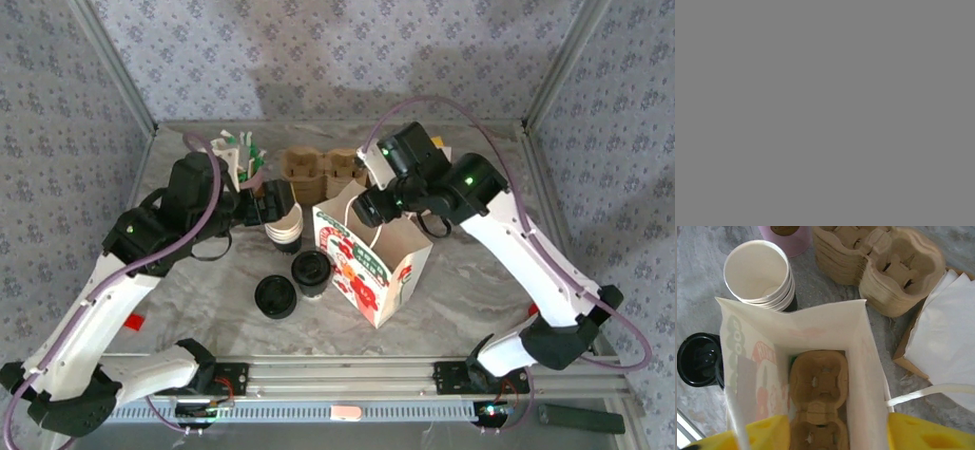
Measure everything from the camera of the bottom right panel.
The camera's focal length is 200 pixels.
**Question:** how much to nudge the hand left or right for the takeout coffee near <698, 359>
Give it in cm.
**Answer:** That's 23.8 centimeters left.

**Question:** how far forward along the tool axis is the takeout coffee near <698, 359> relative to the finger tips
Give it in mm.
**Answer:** About 231 millimeters.

